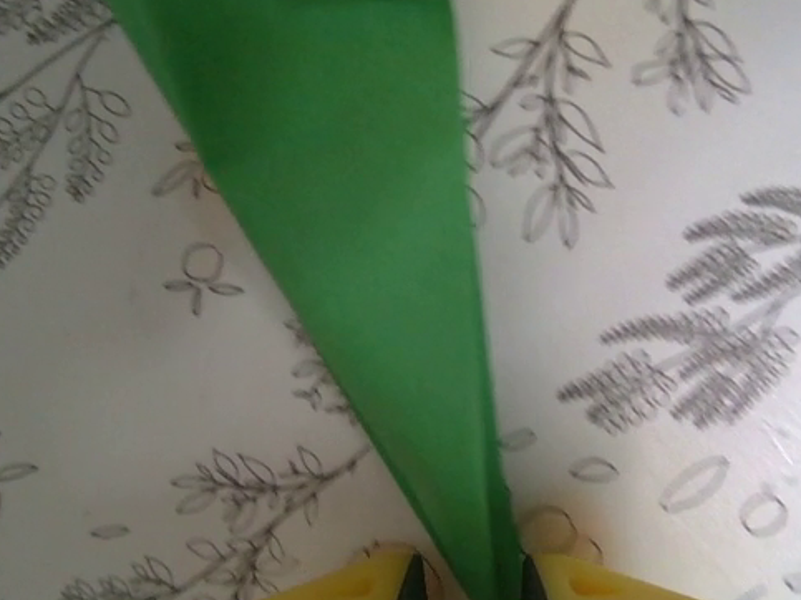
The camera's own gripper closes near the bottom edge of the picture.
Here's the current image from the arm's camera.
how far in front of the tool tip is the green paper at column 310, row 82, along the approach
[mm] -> 28
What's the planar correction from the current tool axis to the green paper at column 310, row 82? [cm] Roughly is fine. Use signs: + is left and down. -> [2, -7]
